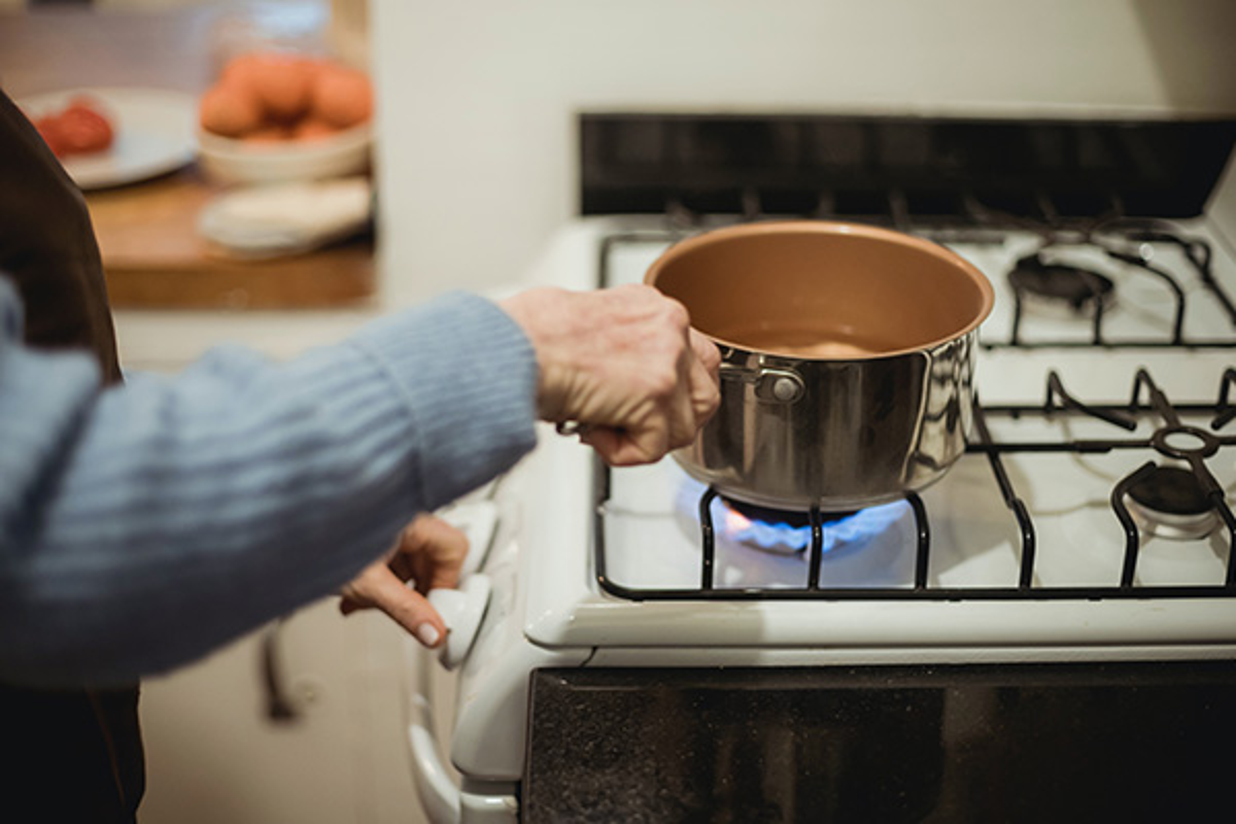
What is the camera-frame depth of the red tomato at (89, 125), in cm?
131.5
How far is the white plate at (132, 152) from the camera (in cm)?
141.7
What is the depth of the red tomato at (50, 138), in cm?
130.6
